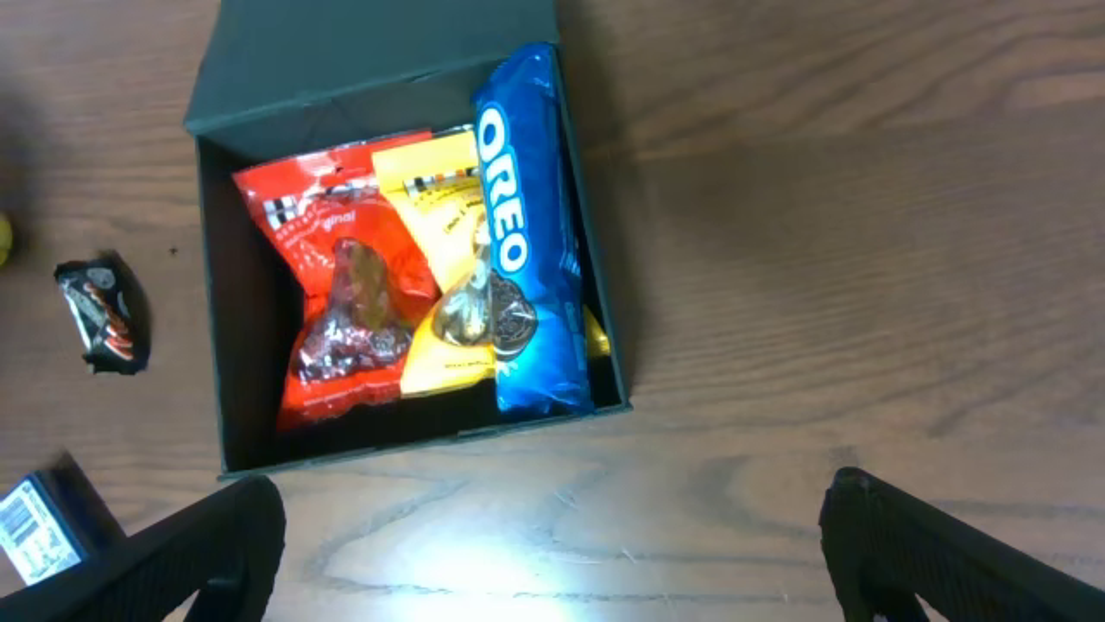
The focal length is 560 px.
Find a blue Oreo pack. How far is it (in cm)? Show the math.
Position in the image: (543, 386)
Edge pixels: (511, 58), (546, 414)
Apparent size = √((546 - 511)² + (414 - 58)²) = 358 px
True size ≈ 17.1 cm
Depth = focal length · true size / apparent size = 560 · 17.1 / 358 = 26.7 cm
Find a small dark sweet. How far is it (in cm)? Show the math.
Position in the image: (94, 282)
Edge pixels: (88, 262), (129, 374)
Apparent size = √((129 - 88)² + (374 - 262)²) = 119 px
True size ≈ 7.8 cm
Depth = focal length · true size / apparent size = 560 · 7.8 / 119 = 36.7 cm
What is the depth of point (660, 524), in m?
0.311
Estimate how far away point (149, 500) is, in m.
0.347
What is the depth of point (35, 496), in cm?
33.3
